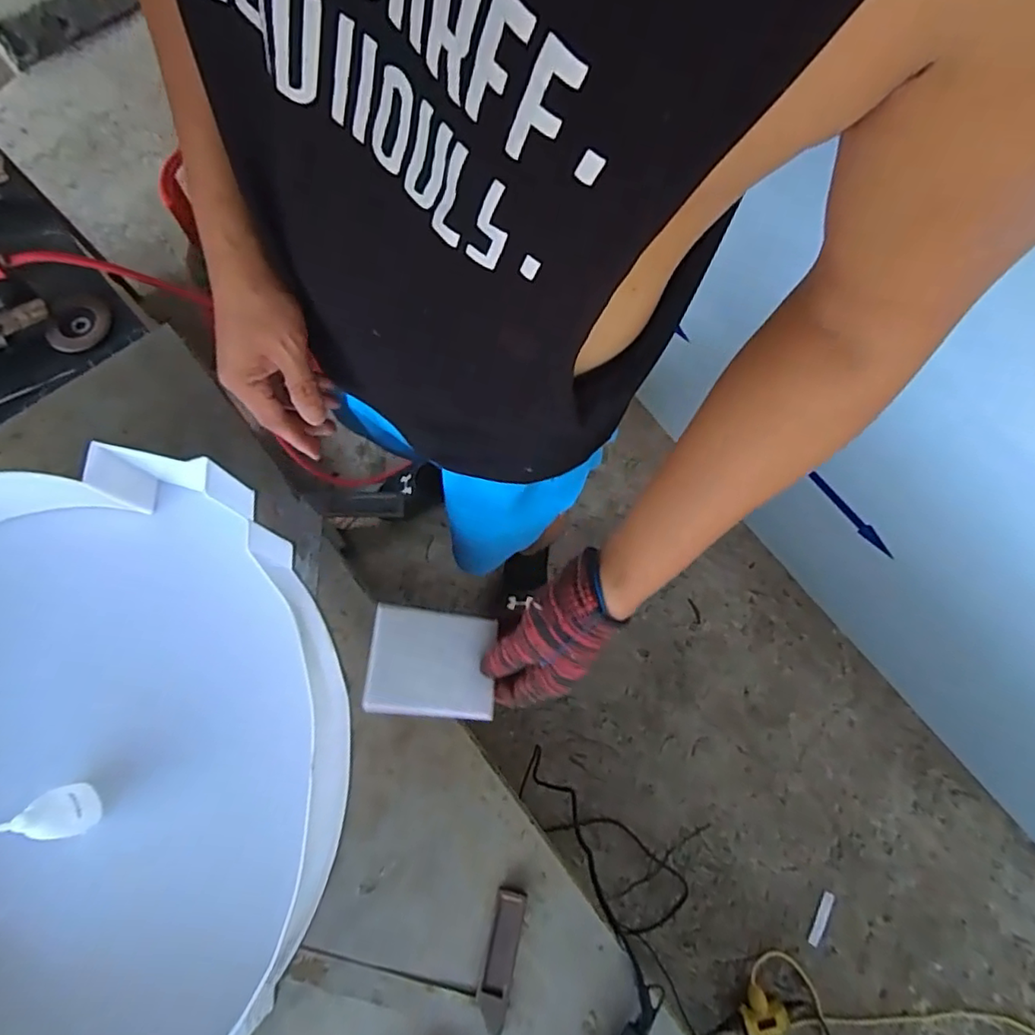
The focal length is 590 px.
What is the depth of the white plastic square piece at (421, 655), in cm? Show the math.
Edge pixels: (364, 685), (493, 685)
Actual size ≈ 10.6 cm
Apparent size = 493 − 364 = 129 px
Distance = focal length × actual size ÷ apparent size = 590 × 10.6 ÷ 129 = 48.5 cm
